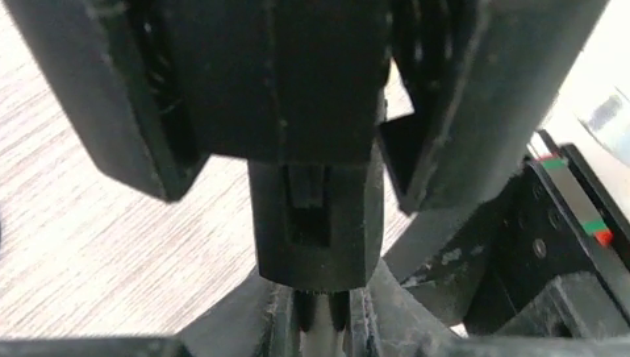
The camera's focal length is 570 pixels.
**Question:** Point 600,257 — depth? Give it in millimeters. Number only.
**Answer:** 142

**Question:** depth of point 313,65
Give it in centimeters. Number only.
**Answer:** 5.1

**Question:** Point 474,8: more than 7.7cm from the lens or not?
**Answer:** No.

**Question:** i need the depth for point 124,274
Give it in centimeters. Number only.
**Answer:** 34.8

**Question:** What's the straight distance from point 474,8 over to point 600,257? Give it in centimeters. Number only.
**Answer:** 12.0

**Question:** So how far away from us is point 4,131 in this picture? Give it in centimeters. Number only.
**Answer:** 39.7

